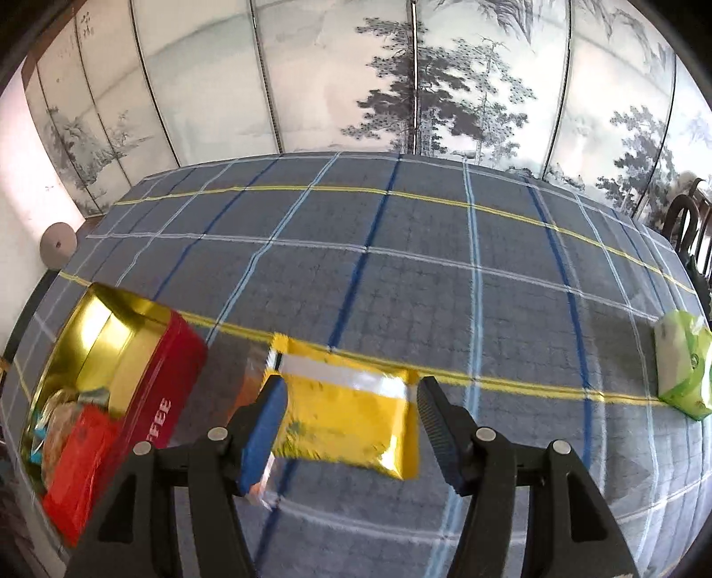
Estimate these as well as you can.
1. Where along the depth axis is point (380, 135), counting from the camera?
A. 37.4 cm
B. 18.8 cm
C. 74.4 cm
C.
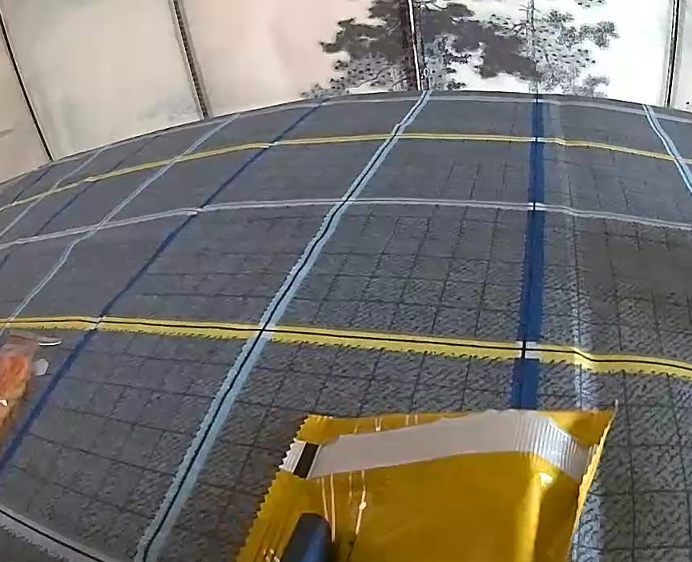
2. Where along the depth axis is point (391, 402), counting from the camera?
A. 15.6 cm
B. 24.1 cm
A.
